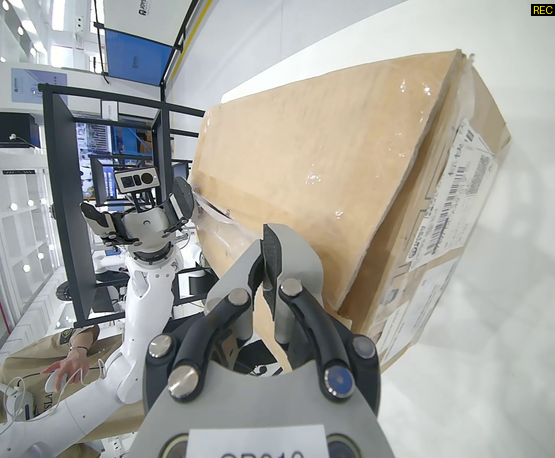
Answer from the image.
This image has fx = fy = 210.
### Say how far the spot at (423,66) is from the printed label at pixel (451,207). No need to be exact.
9 cm

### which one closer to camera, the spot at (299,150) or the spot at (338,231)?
the spot at (338,231)

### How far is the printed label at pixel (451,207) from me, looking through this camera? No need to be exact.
13 cm

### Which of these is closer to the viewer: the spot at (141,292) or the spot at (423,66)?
the spot at (423,66)

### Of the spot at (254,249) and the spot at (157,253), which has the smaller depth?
the spot at (254,249)

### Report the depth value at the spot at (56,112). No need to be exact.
58 cm

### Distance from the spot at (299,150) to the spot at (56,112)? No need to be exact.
84 cm

